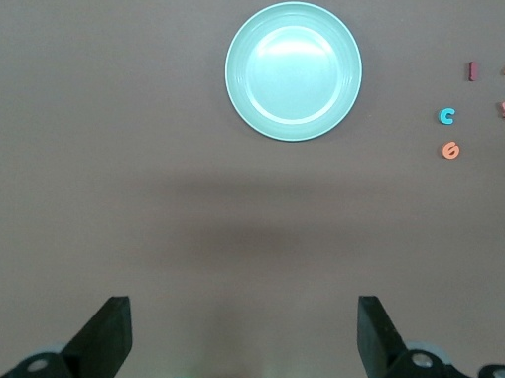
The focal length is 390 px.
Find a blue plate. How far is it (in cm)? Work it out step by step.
Position in the image: (294, 61)
Edges: (244, 120), (342, 23)
Span in pixels = √((342 − 244)² + (120 − 23)²) = 138 px
True span ≈ 19.6 cm
Distance = focal length × true span / span in pixels = 390 × 19.6 / 138 = 55.4 cm
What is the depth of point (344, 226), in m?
0.623
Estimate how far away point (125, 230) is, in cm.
62.7
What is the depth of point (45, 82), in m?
0.583
